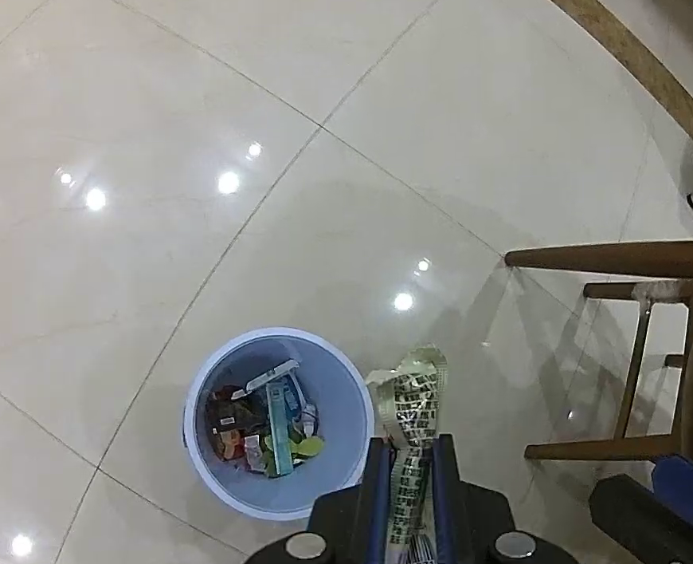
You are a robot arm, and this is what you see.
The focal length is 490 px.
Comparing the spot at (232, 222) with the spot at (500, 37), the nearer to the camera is the spot at (232, 222).
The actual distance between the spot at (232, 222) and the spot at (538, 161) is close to seventy-six centimetres.
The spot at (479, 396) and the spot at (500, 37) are ninety-nine centimetres apart.
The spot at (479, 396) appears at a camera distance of ninety-six centimetres.
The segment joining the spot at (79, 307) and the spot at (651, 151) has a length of one hundred sixty-two centimetres.
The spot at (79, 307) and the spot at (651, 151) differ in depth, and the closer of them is the spot at (79, 307).
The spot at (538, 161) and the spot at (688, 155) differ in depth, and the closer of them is the spot at (538, 161).
